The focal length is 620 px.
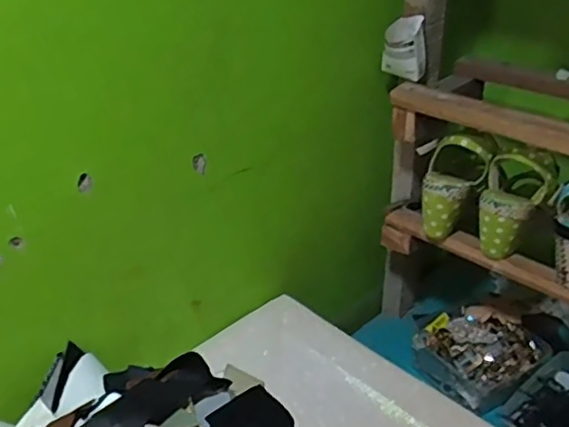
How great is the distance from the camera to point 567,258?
75.6 centimetres

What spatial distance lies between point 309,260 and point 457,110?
326 mm

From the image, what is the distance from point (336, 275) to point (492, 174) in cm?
30.7

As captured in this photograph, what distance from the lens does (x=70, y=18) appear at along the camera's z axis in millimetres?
561

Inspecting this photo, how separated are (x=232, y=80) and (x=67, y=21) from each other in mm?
226

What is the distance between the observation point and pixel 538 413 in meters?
0.84

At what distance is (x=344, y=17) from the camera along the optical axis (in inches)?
32.54

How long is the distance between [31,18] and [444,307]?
2.891 feet

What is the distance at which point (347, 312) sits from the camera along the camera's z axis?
3.492 ft

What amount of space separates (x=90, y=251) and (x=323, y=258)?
42.5cm

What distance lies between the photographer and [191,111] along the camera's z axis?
2.294ft

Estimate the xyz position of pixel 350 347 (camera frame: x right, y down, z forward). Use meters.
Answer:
(0.086, 0.177, 0.827)

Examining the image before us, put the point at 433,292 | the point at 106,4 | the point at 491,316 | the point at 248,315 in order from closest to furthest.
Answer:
the point at 106,4
the point at 248,315
the point at 491,316
the point at 433,292

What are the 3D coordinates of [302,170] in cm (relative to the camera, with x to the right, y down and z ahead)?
(2.5, -6.1, 88.9)

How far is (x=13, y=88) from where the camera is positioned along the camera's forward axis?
21.35 inches

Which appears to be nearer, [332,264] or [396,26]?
[396,26]

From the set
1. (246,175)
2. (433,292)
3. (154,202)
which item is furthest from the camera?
(433,292)

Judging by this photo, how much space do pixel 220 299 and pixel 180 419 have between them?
309 mm

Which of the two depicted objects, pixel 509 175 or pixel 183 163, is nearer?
pixel 183 163

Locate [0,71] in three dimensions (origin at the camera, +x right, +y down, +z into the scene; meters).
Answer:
(-0.247, -0.123, 0.529)

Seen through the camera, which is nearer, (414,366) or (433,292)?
(414,366)

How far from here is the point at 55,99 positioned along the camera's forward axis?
0.58 meters

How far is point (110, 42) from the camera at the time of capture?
600 mm
